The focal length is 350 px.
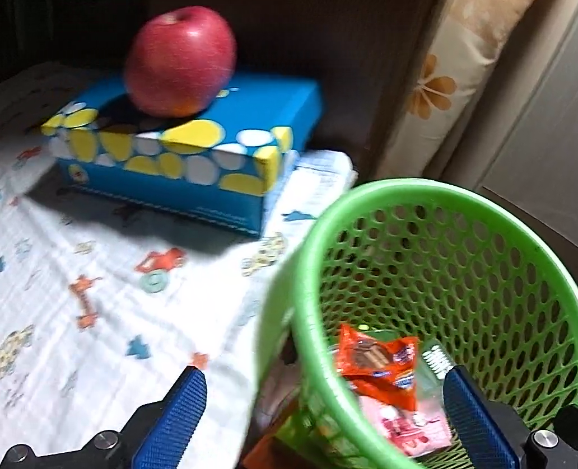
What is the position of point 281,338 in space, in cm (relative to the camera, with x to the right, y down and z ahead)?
(-0.6, 7.0, 22.5)

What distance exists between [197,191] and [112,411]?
16.9 cm

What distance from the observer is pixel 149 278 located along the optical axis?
24.6 centimetres

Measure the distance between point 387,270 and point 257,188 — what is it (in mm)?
192

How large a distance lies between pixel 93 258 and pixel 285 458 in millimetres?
350

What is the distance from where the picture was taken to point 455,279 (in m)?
0.344

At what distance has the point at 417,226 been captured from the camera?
31.4 centimetres

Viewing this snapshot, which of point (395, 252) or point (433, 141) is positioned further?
point (433, 141)

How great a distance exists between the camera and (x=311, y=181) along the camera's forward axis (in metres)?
0.338

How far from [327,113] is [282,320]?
0.735 feet

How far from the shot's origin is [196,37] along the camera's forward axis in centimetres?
20.5

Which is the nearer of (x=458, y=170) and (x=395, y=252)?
(x=395, y=252)

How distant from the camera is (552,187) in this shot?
47.7 centimetres

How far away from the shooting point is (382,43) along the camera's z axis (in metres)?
0.277

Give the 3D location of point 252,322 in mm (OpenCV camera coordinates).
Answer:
(-25, 58, 224)

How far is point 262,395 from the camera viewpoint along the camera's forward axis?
204mm

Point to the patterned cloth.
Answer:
(15,290)

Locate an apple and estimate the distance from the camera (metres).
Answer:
(181, 60), 0.204 metres

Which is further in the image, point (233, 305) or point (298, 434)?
point (298, 434)
